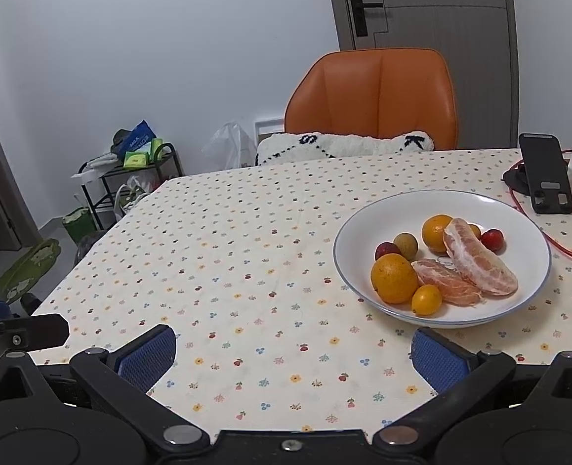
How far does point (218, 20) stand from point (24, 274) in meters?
2.034

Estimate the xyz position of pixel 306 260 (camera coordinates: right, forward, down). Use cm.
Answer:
(2.2, 39.7, 3.0)

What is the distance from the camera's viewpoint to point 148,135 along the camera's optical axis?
1.963 metres

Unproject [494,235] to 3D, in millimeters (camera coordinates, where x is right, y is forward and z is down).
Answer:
(204, 321, 2)

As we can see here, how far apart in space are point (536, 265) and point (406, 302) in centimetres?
12.5

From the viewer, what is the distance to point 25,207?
2294 millimetres

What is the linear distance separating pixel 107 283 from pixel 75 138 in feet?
7.106

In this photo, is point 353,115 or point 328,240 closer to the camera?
point 328,240

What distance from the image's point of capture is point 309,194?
53.5 cm

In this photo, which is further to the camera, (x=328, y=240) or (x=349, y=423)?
(x=328, y=240)

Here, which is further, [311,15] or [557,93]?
[311,15]

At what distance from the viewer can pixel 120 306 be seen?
38.8 cm

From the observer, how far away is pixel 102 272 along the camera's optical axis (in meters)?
0.459

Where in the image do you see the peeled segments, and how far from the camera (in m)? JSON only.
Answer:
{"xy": [478, 260], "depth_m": 0.280}

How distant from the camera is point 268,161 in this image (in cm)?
94.0

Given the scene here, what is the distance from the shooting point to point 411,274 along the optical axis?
0.288 metres

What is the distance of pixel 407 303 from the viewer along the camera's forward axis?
0.990 feet

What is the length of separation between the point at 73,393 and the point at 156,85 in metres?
2.077

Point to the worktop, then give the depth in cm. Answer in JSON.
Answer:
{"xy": [232, 260], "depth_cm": 42.6}
